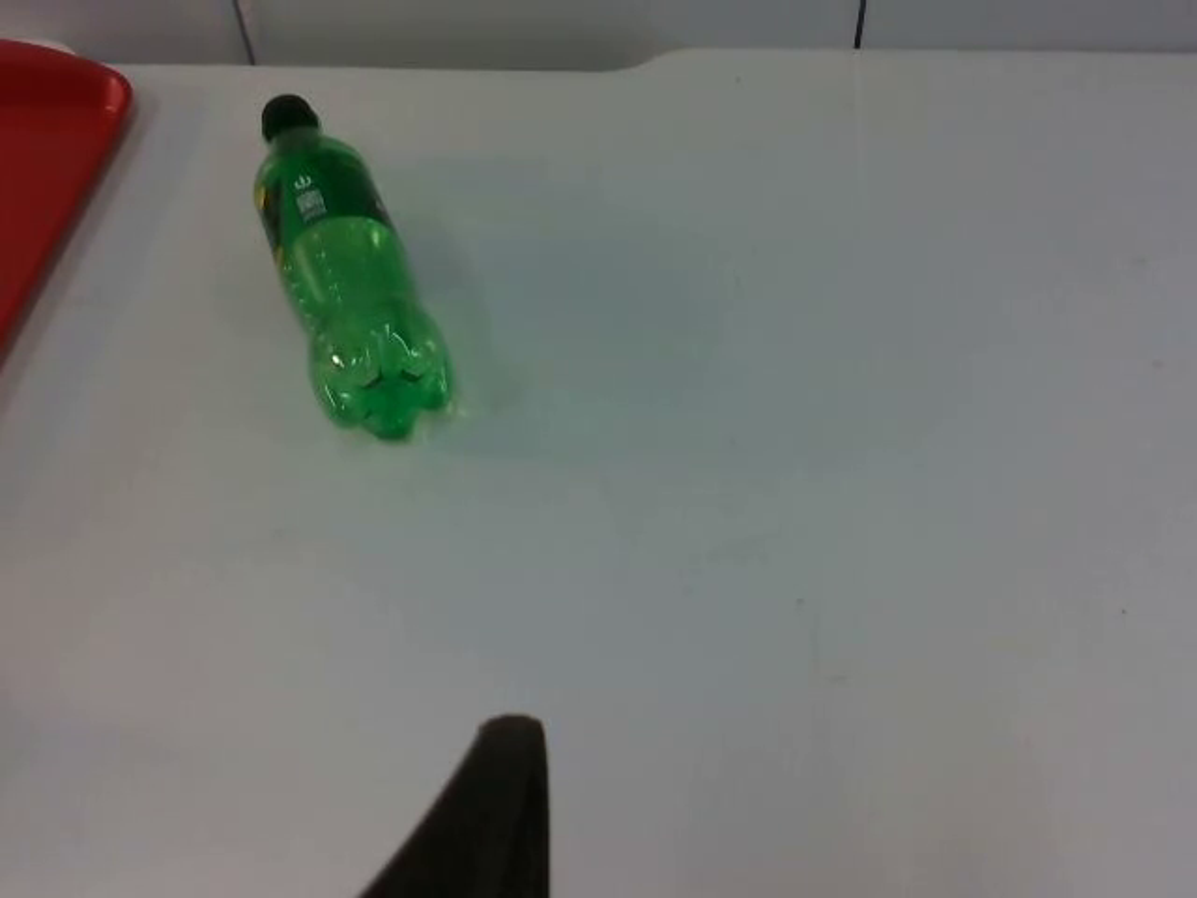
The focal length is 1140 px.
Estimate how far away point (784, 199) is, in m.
0.64
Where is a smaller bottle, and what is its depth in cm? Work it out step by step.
Location: (346, 281)
Opposite edges: (286, 291), (401, 242)
Span in pixels = √((401 - 286)² + (291 - 242)²) = 125 px
Real span ≈ 5.9 cm
Distance = focal length · real span / span in pixels = 1140 · 5.9 / 125 = 53.8 cm
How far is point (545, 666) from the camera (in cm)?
45.0
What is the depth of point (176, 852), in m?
0.41
